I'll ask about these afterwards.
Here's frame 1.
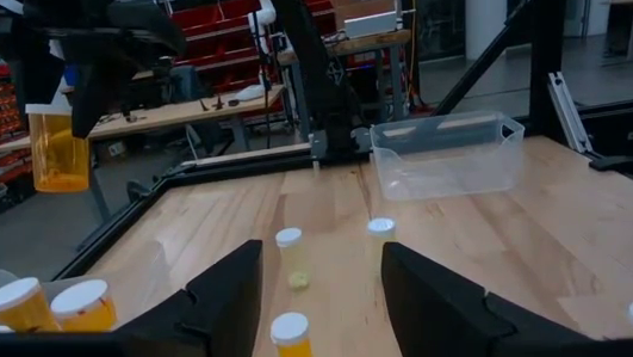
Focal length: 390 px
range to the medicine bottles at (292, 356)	0.26 metres
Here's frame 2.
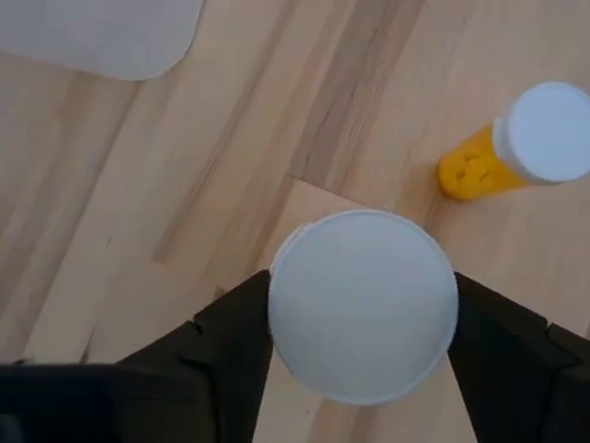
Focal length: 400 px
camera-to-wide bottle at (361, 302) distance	0.09 metres
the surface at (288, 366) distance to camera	0.09 metres
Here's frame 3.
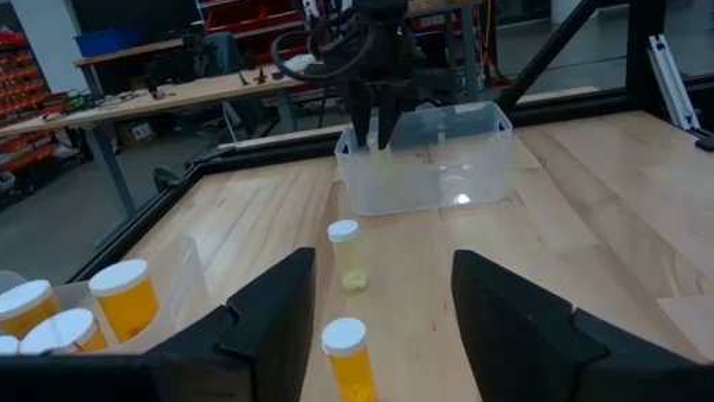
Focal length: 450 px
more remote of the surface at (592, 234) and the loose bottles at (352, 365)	the surface at (592, 234)
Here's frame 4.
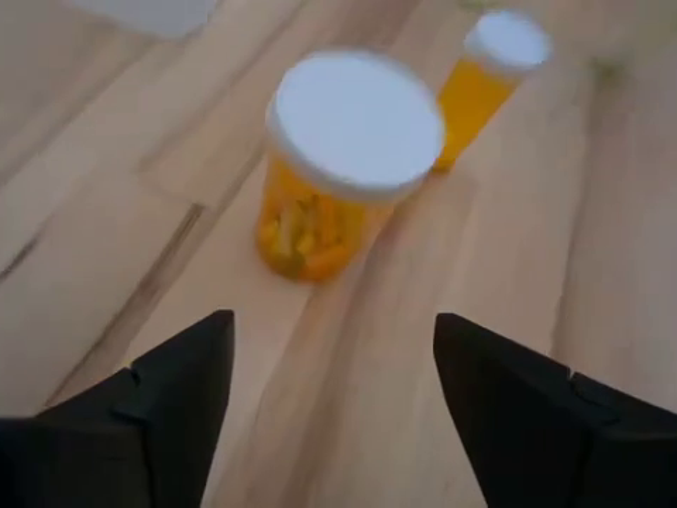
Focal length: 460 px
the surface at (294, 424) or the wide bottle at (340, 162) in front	the wide bottle at (340, 162)
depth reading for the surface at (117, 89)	0.19 metres
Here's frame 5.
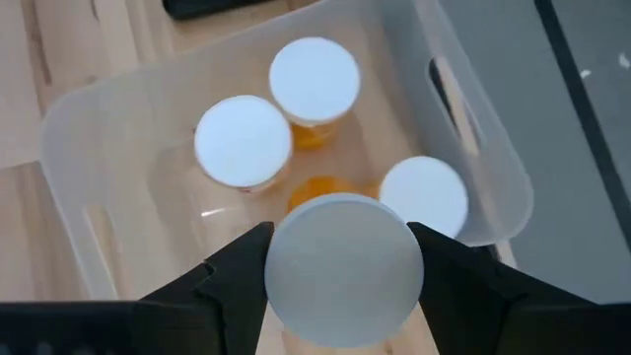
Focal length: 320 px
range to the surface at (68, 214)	0.21 metres
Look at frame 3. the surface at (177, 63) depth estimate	3.17 metres
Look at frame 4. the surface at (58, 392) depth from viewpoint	0.13 metres
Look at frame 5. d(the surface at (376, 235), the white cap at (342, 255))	0.01 metres
